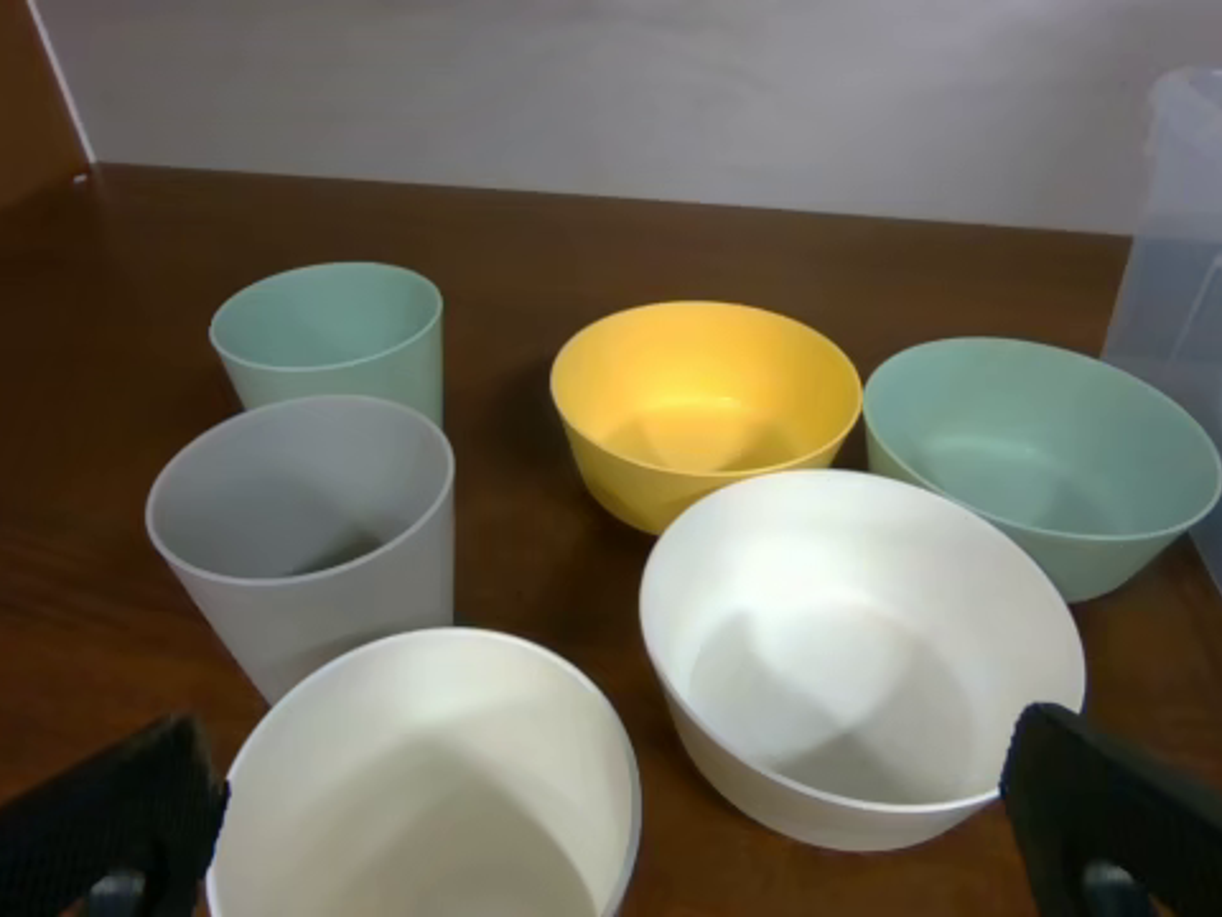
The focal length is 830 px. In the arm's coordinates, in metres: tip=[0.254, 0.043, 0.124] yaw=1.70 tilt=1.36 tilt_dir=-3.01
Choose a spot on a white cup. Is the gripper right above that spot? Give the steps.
White cup: at (299, 513)
Spot straight below the gripper: below the image
Error right in the image: about -0.101 m
Error up in the image: about 0.140 m
Image right, in the arm's axes = (cos(yaw), sin(yaw)) = (cos(1.70), sin(1.70)) = (-0.129, 0.992)
Image up, in the arm's axes = (-sin(yaw), cos(yaw)) = (-0.992, -0.129)
Move = error right * image right + error up * image up = -0.101 * (-0.129, 0.992) + 0.140 * (-0.992, -0.129) = (-0.126, -0.118) m
Goal = tip + move = (0.254, 0.043) + (-0.126, -0.118) = (0.128, -0.075) m
Length of the move = sqrt((-0.126)^2 + (-0.118)^2) = 0.173 m
Lined up (within 0.02 m)? 0.173 >= 0.02, so no
